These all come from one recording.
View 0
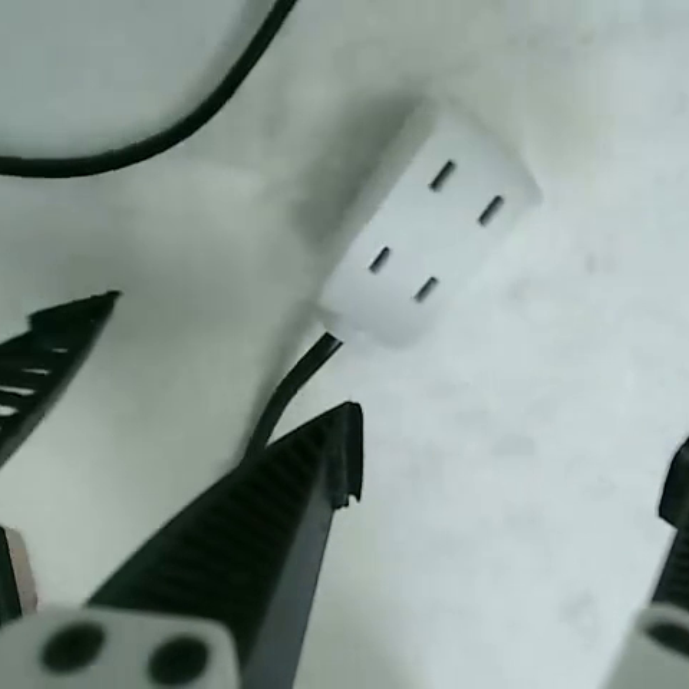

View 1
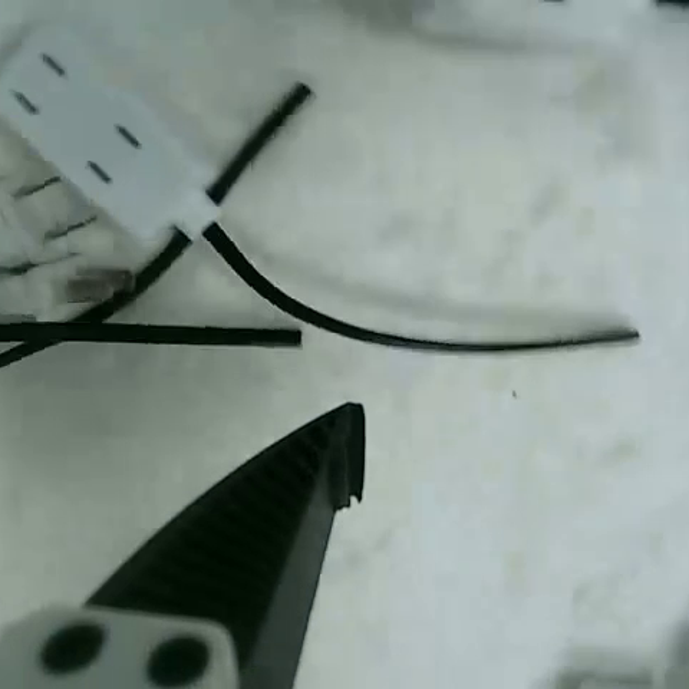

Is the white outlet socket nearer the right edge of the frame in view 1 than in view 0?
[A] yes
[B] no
[B]
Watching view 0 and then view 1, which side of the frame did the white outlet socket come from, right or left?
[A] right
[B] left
[A]
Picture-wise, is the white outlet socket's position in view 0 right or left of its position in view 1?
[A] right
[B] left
[A]
